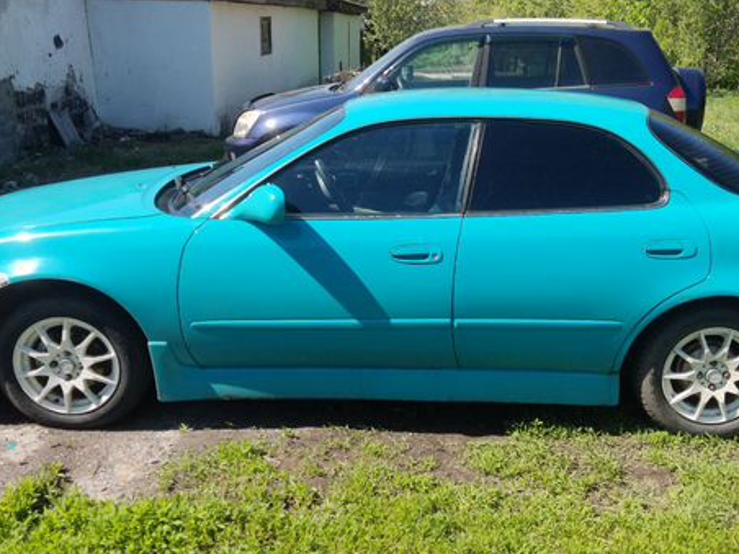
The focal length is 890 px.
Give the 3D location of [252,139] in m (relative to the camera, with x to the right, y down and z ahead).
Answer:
(-1.03, -1.21, 7.99)

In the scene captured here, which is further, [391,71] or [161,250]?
[391,71]

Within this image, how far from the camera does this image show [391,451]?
3.94 m

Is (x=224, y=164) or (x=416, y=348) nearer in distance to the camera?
(x=416, y=348)

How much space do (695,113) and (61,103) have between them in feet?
31.9

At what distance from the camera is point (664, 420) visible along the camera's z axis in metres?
4.04

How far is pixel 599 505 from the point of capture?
3.49 metres

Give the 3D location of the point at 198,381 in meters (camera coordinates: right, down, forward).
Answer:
(-0.78, 0.48, 4.12)

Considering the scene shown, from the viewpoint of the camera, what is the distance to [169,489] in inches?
143

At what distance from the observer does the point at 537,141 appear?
406 cm

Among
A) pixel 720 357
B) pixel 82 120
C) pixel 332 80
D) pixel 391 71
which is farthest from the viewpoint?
pixel 82 120

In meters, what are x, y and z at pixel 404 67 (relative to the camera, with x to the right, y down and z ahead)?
(0.32, -1.87, 8.00)

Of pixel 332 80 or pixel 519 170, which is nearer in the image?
pixel 519 170

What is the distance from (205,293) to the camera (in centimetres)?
399

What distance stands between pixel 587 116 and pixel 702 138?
0.65 m

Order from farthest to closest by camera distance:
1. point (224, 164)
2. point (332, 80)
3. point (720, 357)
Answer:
point (332, 80) → point (224, 164) → point (720, 357)

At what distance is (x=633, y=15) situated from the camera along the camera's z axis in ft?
74.1

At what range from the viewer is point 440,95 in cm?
433

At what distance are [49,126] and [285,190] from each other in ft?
34.3

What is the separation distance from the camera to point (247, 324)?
401cm

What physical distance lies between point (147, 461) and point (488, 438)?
4.97ft

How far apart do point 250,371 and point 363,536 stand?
1.15 metres

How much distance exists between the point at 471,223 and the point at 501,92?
0.88m
